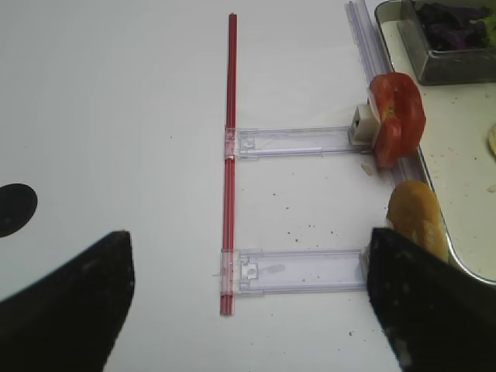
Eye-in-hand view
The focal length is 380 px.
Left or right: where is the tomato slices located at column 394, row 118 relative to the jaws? right
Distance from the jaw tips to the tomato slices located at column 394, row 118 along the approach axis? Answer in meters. about 0.205 m
